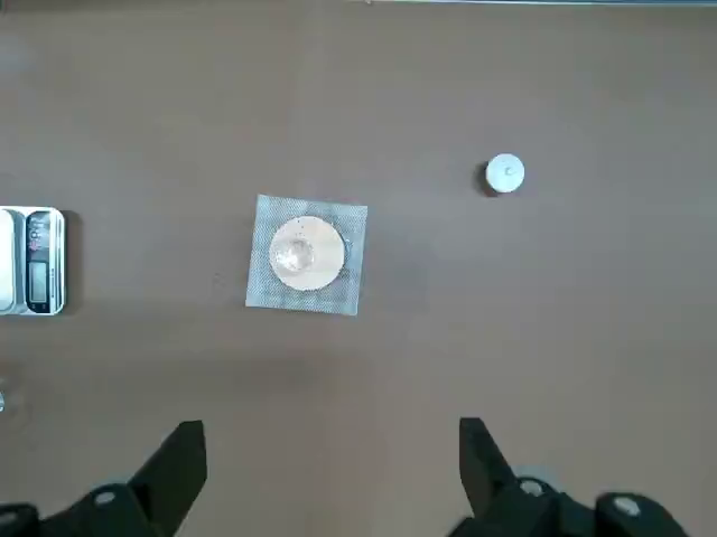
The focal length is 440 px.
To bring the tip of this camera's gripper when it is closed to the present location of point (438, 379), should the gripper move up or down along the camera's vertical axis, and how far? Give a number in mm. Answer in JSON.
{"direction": "down", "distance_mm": 102}

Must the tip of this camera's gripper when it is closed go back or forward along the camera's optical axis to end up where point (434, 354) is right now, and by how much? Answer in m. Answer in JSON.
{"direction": "forward", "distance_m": 0.462}

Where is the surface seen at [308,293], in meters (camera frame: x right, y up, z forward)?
(-0.058, -0.027, 0.493)

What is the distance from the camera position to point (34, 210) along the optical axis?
0.581 metres

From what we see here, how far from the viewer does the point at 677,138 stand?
0.608 m

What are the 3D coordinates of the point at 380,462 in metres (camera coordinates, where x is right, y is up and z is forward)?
(0.029, -0.278, 0.623)

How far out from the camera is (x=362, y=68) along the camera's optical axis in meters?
0.602

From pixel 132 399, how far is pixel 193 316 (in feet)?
0.494

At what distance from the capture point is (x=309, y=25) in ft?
1.965

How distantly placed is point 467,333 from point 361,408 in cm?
18.6

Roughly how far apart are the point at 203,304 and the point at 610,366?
23.15 inches

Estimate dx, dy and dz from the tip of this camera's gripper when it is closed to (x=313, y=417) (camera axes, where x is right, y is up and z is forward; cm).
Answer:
(-5.8, -15.7, 46.4)

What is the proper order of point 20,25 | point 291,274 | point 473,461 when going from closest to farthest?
point 473,461 < point 291,274 < point 20,25

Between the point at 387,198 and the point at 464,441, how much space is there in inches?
19.65

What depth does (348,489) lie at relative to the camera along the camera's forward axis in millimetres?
624

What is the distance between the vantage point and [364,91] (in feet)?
1.978

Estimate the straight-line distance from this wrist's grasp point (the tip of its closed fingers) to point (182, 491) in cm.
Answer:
5.4

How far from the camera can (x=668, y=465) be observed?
0.625 metres

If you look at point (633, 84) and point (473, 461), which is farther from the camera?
point (633, 84)

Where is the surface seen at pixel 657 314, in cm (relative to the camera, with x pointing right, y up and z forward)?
(42.6, -6.4, 61.7)

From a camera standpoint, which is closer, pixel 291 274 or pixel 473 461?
pixel 473 461

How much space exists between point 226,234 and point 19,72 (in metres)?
0.363

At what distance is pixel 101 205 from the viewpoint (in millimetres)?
606

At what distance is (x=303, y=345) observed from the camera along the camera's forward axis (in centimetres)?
61.6

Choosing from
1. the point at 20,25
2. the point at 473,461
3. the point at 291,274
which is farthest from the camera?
the point at 20,25

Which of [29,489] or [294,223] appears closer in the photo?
[294,223]

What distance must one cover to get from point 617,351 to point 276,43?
0.653 metres
